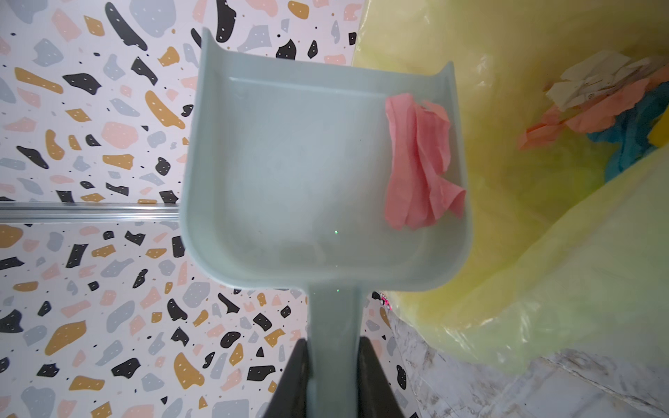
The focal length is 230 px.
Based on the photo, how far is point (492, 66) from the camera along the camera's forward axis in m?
0.239

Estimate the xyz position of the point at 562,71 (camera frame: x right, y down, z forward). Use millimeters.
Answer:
(244, -147, 248)

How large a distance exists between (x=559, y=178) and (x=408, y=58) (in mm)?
220

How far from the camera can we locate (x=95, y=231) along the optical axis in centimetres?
55.2

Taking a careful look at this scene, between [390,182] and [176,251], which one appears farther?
[176,251]

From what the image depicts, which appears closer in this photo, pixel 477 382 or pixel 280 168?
pixel 280 168

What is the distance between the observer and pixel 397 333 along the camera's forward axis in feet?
1.865

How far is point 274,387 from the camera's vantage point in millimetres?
513

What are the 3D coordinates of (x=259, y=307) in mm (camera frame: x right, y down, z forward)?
(-178, 203, 589)

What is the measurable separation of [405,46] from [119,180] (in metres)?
0.629

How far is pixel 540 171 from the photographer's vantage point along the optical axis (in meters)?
0.287

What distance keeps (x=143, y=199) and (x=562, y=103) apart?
774 mm

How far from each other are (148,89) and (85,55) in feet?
0.257

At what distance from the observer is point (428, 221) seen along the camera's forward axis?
118mm

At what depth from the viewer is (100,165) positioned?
1.611ft

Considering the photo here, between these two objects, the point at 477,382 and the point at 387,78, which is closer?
the point at 387,78

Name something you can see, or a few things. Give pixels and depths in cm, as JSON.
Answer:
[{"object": "pale grey-green dustpan", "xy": [307, 173], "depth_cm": 11.8}]

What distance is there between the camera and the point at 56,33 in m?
0.333
